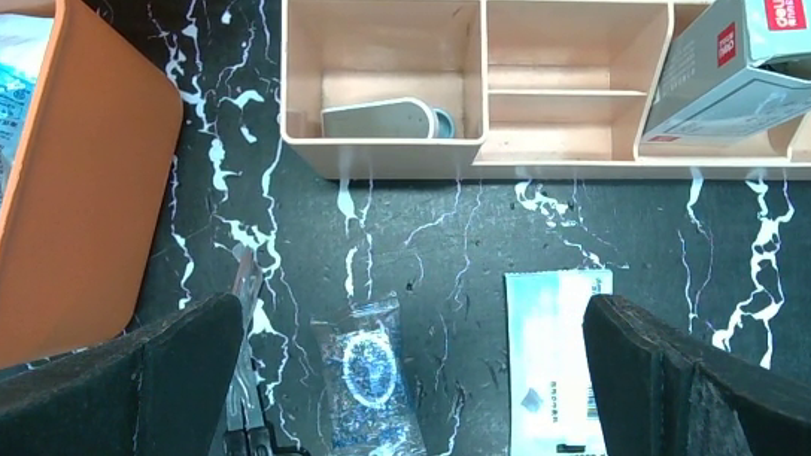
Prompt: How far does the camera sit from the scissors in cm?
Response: approx. 30.9 cm

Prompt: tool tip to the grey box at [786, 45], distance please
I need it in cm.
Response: approx. 15.1 cm

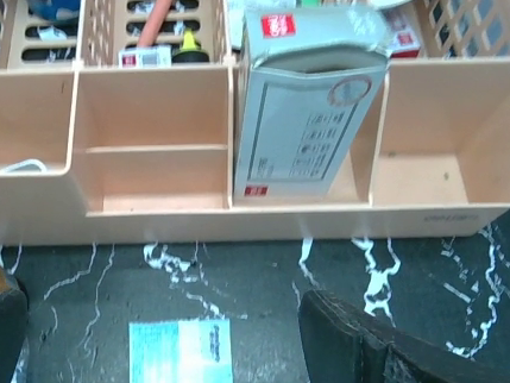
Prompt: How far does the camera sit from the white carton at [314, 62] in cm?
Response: approx. 17.8 cm

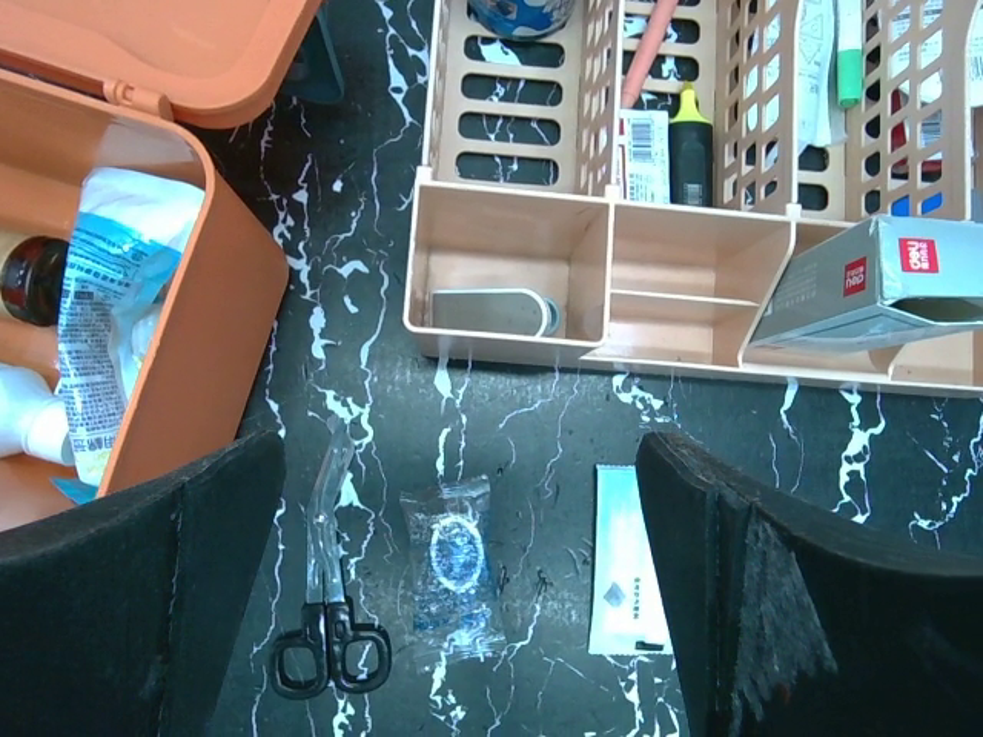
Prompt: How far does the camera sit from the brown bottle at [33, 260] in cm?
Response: approx. 27.9 cm

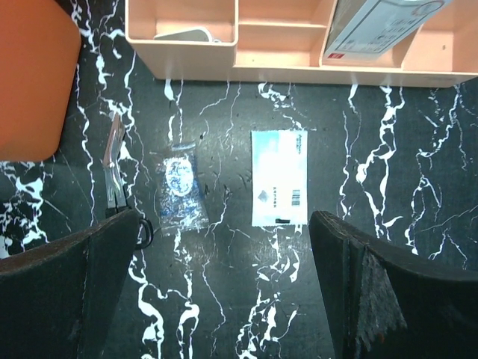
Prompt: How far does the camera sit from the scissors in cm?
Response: approx. 30.6 cm

